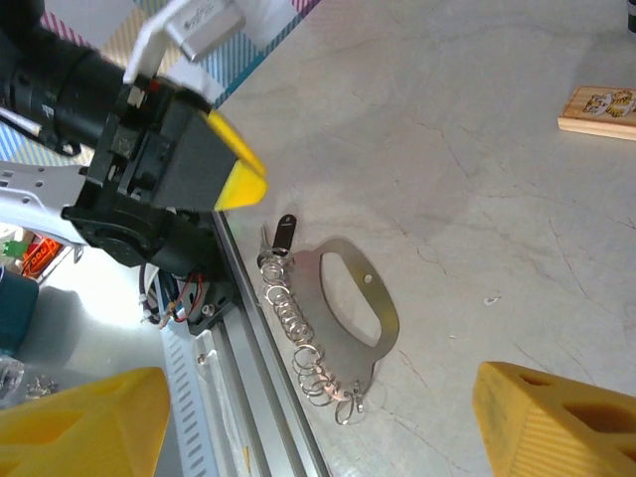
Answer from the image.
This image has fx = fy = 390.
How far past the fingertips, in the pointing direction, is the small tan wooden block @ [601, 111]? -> 0.203 m
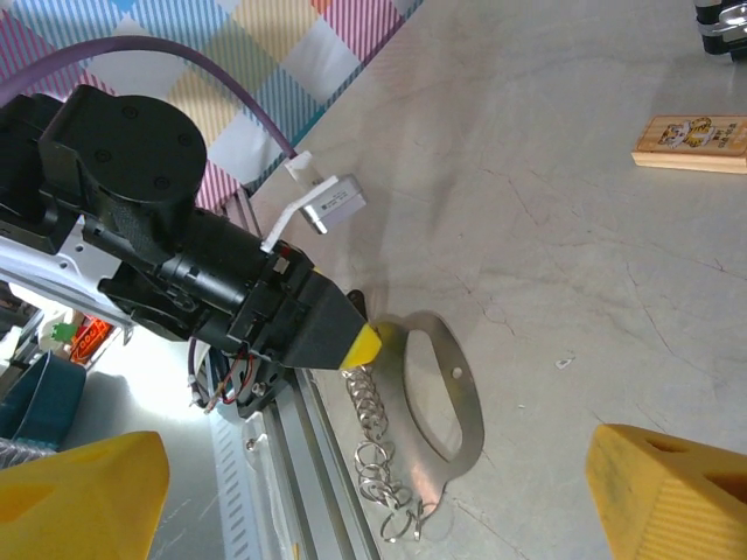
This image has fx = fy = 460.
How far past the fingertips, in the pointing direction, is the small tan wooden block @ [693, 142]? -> 0.202 m
